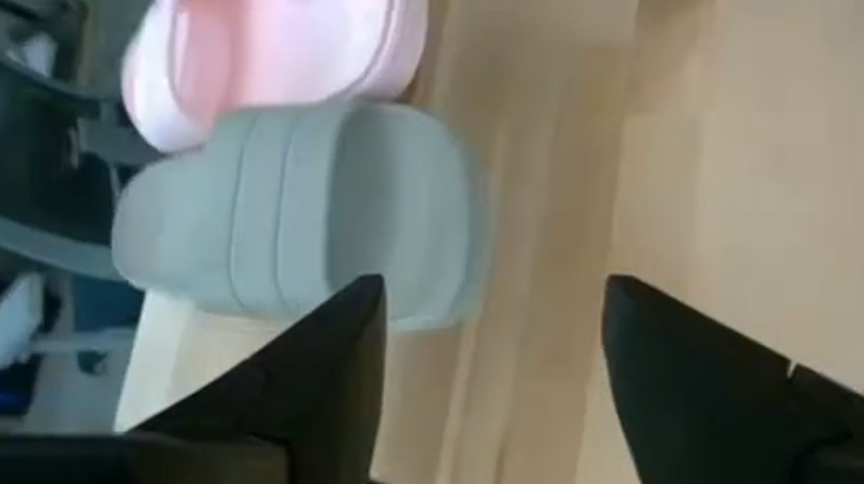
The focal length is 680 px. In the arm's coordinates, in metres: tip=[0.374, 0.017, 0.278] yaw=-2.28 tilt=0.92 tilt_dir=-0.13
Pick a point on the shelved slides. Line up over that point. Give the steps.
Shelved slides: at (302, 209)
Spot straight below the gripper: (796, 415)
Gap right in the image ~ -0.139 m
Gap up in the image ~ 0.076 m
Image right, in the arm's axes = (cos(yaw), sin(yaw)) = (cos(-2.28), sin(-2.28)) = (-0.651, -0.759)
Image up, in the arm's axes = (-sin(yaw), cos(yaw)) = (0.759, -0.651)
Move = gap right * image right + gap up * image up = -0.139 * (-0.651, -0.759) + 0.076 * (0.759, -0.651) = (0.148, 0.056) m
New position = tip + move = (0.374, 0.017) + (0.148, 0.056) = (0.522, 0.073) m
Distance to move = sqrt(0.148**2 + 0.056**2) = 0.158 m
Lined up before the move (within 0.02 m)? 0.158 >= 0.02, so no
